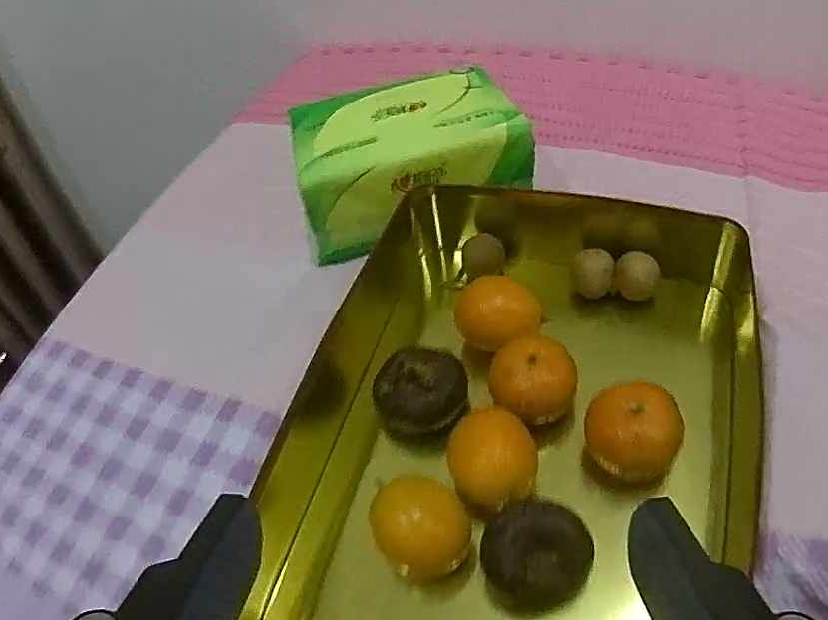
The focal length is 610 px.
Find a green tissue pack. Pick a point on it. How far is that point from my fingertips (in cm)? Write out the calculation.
Where the fingertips would meet: pixel (441, 500), depth ≈ 13.1 cm
Green tissue pack: pixel (409, 160), depth ≈ 32.0 cm
Ahead = object depth − fingertip depth = 32.0 − 13.1 = 18.9 cm
Right of the fingertips ≈ -1.8 cm
Down from the fingertips ≈ -13.2 cm
Straight-line distance = √(ahead² + right² + down²) = √(18.9² + (-1.8)² + (-13.2)²) = 23.1 cm
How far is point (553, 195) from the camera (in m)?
0.30
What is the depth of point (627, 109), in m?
0.43
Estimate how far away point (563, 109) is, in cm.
43.9
